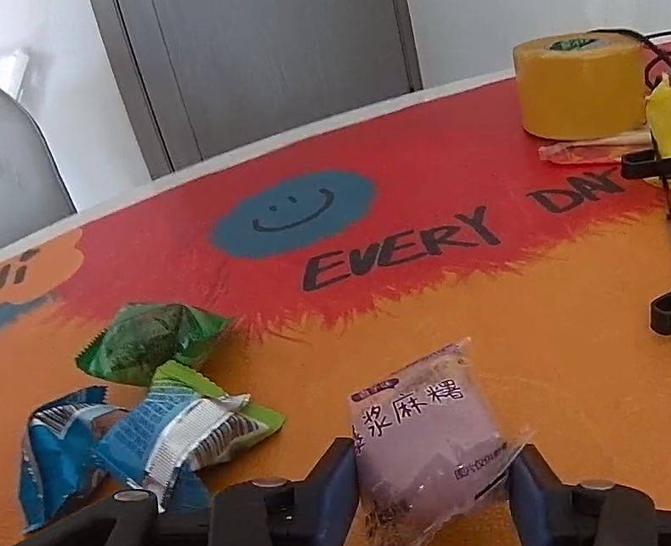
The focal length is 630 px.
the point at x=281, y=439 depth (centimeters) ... 21.2
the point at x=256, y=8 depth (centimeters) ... 169.1
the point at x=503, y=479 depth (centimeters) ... 12.0
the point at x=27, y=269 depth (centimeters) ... 39.8
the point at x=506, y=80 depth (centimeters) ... 46.0
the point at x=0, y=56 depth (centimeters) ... 155.5
